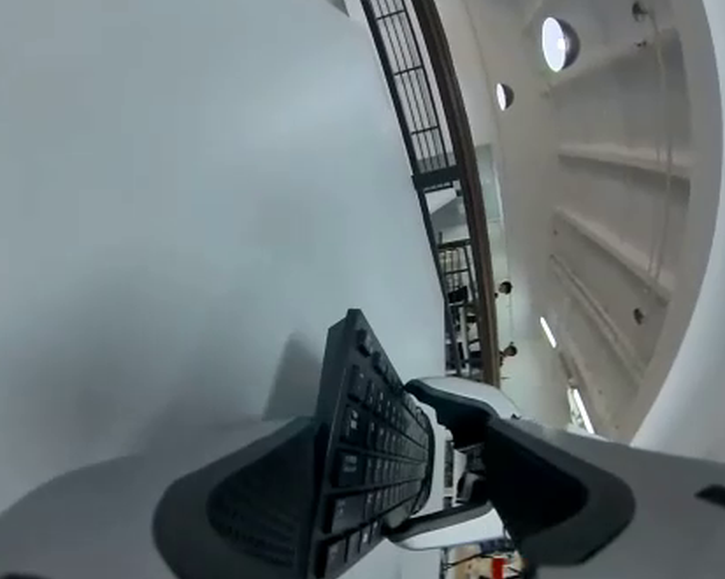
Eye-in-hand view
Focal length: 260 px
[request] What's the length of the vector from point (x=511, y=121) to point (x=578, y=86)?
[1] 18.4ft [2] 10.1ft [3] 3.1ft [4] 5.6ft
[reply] 4
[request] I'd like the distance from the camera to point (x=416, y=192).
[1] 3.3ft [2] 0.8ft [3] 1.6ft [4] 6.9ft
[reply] 1
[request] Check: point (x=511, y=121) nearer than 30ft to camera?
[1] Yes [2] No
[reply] 1
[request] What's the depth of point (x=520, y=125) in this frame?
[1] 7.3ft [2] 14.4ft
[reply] 2
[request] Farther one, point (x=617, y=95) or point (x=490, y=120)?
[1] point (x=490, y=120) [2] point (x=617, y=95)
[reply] 1
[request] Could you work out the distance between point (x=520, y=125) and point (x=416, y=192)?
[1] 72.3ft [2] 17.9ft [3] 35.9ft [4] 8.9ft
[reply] 2
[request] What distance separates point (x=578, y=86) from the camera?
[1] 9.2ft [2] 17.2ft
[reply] 1
